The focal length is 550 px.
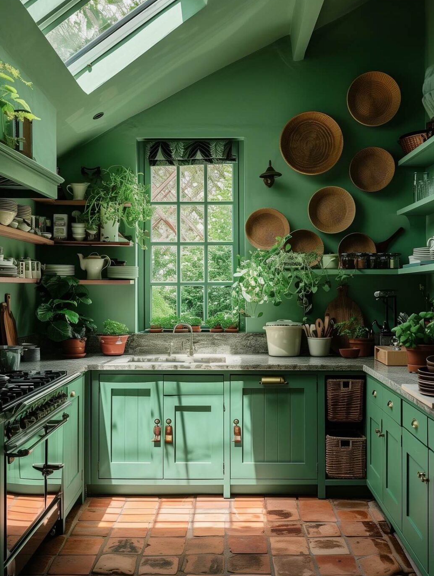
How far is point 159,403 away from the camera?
370 centimetres

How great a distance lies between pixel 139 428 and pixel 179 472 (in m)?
0.40

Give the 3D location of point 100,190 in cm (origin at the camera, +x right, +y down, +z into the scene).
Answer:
(-90, -75, 426)

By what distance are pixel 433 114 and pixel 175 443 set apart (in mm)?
2522

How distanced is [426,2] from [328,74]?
911 millimetres

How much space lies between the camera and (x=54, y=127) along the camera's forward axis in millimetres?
3448

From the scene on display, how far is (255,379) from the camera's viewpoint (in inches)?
145

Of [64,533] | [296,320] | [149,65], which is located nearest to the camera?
[64,533]

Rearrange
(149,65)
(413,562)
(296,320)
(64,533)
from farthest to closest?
(296,320)
(149,65)
(64,533)
(413,562)

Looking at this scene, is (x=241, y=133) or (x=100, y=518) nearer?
(x=100, y=518)

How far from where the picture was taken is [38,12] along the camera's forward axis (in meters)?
2.87

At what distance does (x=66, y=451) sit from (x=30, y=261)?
1.47 meters

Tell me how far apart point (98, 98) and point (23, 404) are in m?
2.26

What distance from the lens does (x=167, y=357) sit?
4.15m

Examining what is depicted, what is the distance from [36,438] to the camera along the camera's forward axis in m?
2.54

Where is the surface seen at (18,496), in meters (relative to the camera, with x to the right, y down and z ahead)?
(-0.84, 0.88, 2.32)

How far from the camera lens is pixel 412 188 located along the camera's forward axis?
4.35m

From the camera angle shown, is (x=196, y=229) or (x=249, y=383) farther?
(x=196, y=229)

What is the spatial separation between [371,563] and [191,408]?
1.46m

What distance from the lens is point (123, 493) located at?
12.3 feet

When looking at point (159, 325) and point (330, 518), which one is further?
point (159, 325)

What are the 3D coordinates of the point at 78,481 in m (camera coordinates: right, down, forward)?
(-0.88, 1.22, 3.48)

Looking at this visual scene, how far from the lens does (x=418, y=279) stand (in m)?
4.33
